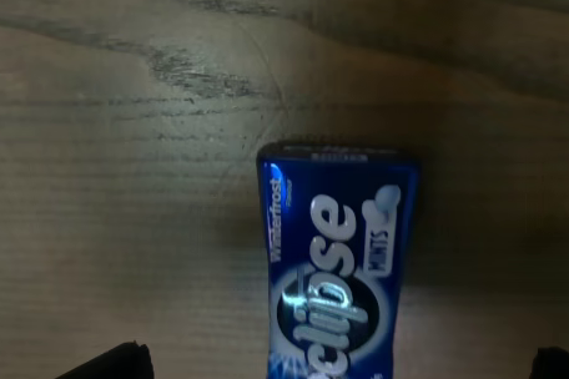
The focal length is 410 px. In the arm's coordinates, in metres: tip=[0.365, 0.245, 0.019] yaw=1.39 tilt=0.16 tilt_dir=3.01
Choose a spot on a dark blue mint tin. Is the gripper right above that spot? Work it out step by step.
Dark blue mint tin: pixel (338, 191)
Going straight down, the gripper lands at: (347, 331)
Gap right in the image ≈ -0.003 m
Gap up in the image ≈ 0.037 m
Image right, in the arm's axes = (cos(yaw), sin(yaw)) = (cos(1.39), sin(1.39)) = (0.180, 0.984)
Image up, in the arm's axes = (-sin(yaw), cos(yaw)) = (-0.984, 0.180)
Move = gap right × image right + gap up × image up = -0.003 × (0.180, 0.984) + 0.037 × (-0.984, 0.180) = (-0.037, 0.004) m
Target = tip + move = (0.365, 0.245) + (-0.037, 0.004) = (0.328, 0.249) m
Distance to move = √((-0.037)² + 0.004²) = 0.037 m
Lined up (within 0.02 m)? 0.037 ≥ 0.02, so no
